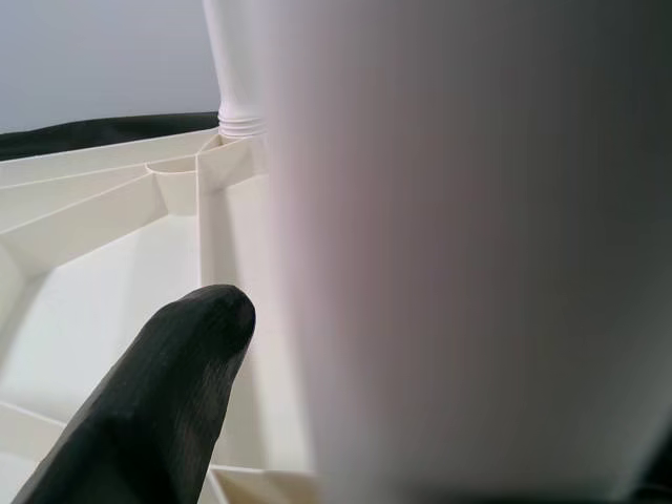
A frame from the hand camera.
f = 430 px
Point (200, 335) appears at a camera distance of 7.3 centimetres.
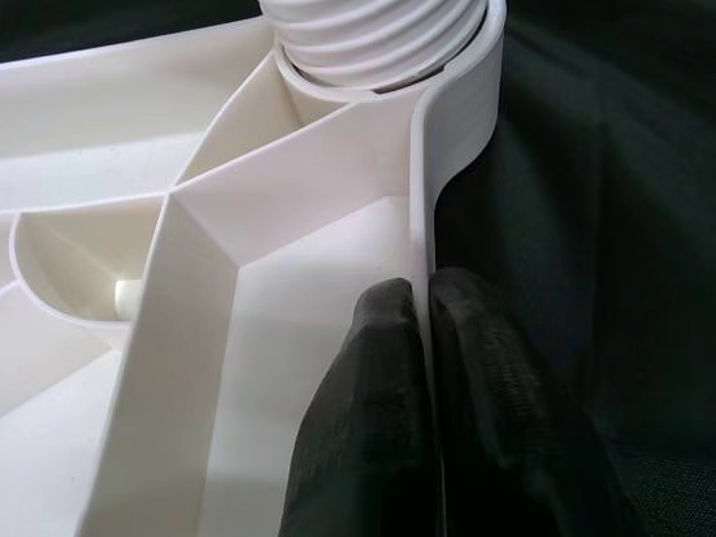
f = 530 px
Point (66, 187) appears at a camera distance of 21.4 centimetres.
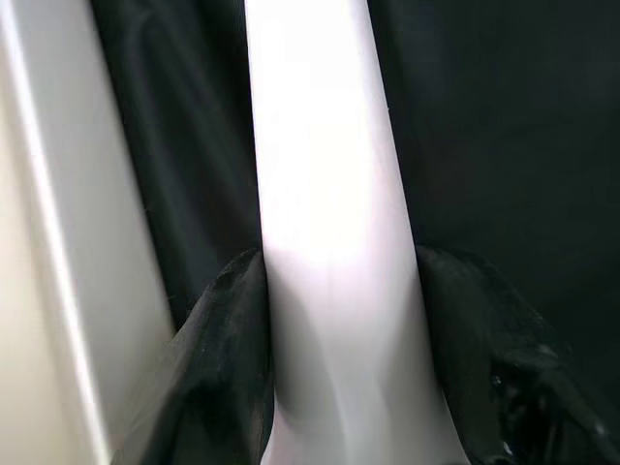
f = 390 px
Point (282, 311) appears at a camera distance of 8.1 centimetres.
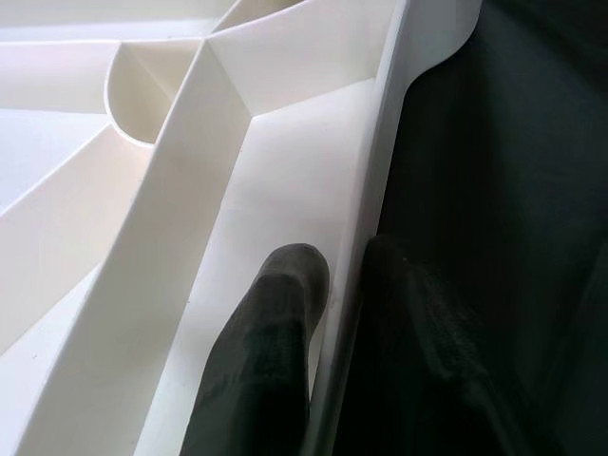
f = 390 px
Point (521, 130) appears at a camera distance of 14.3 centimetres.
